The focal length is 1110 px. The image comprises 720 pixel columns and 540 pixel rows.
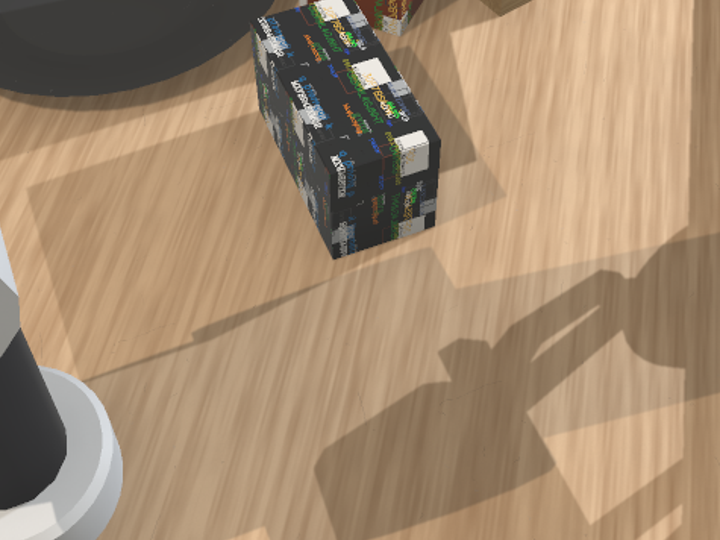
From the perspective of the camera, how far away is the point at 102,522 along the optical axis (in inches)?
19.55

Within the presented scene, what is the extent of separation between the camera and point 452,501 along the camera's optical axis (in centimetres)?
51.4

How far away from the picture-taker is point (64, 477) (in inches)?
18.99

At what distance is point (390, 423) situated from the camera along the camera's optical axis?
53.7 cm

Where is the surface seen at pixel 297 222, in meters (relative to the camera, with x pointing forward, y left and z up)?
(0.609, 0.034, 0.026)

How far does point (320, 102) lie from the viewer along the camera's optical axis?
0.56m

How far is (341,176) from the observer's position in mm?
541

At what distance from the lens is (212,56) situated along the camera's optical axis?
65.6 cm

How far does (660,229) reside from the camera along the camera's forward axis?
0.60 meters

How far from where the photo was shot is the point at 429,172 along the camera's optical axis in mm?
566

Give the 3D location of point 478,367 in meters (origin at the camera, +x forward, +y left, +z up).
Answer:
(0.555, -0.058, -0.048)
